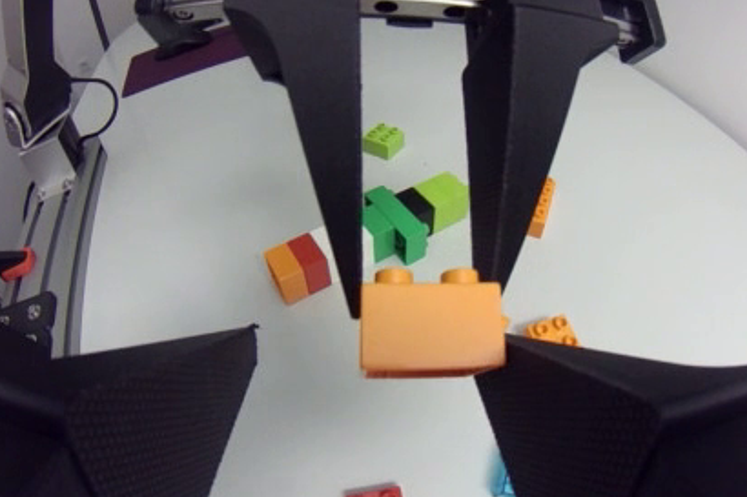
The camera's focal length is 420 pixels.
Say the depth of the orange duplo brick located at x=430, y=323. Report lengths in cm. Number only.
8.7

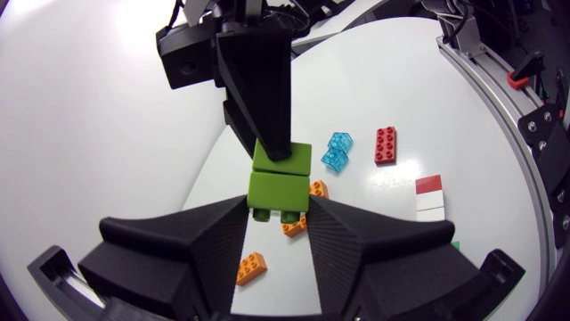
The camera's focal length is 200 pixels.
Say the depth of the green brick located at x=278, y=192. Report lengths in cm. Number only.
10.3

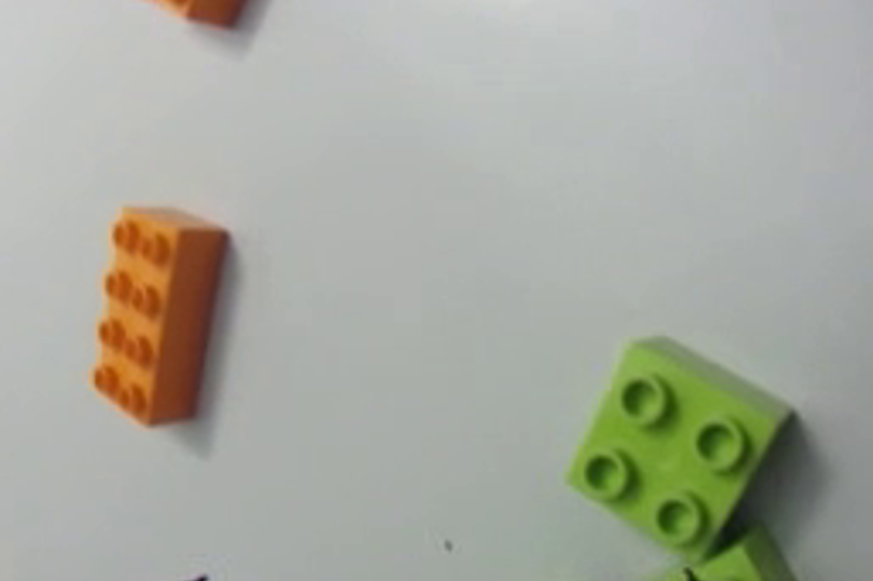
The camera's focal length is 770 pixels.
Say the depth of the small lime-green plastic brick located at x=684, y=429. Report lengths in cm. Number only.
13.3

